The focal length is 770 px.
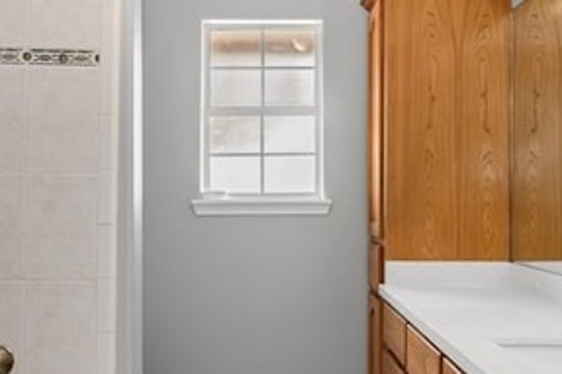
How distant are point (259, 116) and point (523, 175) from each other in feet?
4.66

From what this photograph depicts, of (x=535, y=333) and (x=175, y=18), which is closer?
(x=535, y=333)

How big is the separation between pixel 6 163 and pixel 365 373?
228cm

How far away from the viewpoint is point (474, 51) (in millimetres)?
3300

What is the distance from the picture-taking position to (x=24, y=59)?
2.09 meters

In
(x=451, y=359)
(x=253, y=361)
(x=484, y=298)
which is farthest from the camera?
(x=253, y=361)

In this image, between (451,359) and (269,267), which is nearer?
(451,359)

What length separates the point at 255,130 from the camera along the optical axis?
3.97 metres

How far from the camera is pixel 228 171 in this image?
395cm

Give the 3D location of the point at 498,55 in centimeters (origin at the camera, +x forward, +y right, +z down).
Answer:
(330, 92, -55)

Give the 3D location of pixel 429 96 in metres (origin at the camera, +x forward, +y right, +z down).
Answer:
(3.28, 0.63, -0.37)

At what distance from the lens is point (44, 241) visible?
2.07 meters

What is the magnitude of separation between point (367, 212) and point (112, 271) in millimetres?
1921

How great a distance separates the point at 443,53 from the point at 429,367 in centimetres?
155

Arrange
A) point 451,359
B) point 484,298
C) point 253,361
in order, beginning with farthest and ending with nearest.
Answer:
point 253,361 > point 484,298 > point 451,359

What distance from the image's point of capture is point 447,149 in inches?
129

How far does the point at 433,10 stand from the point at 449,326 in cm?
160

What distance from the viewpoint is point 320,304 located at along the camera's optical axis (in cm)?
380

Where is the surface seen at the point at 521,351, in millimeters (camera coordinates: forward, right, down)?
(1953, 617, 422)

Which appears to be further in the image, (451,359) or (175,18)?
(175,18)

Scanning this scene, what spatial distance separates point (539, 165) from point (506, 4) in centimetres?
78

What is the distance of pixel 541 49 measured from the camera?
115 inches

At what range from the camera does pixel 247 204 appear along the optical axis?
3.81 meters
